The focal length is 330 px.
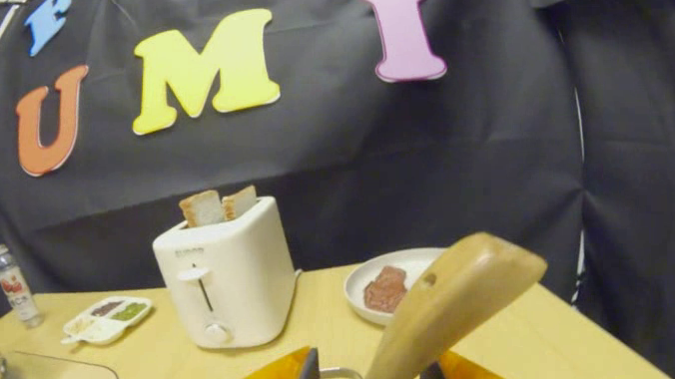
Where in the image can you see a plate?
[358,287]

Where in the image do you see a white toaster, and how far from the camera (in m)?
[228,279], 0.314 m

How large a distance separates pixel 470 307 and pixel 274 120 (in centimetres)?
62.3

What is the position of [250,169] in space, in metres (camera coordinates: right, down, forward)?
(-0.181, -0.051, 0.647)

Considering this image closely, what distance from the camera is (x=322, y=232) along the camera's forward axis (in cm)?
66.8

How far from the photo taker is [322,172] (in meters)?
0.66

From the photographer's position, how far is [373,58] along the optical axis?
2.099 ft

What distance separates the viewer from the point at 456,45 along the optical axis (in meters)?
0.65

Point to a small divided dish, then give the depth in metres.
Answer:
[109,318], 0.400 metres

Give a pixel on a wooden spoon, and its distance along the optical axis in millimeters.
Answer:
(438, 315), 87 millimeters

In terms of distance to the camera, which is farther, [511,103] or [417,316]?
[511,103]

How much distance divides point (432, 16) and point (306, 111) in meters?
0.40

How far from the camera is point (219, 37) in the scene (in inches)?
25.08

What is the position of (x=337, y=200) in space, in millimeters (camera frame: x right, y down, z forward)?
(-1, 27, 664)

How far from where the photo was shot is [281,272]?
418mm

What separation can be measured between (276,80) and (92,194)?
0.53 meters

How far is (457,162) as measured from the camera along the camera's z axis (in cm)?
66.9

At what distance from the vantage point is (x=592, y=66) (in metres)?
0.54

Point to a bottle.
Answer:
(16, 285)

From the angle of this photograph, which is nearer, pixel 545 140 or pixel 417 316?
pixel 417 316

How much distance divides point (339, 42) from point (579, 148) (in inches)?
26.17

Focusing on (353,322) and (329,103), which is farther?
(329,103)
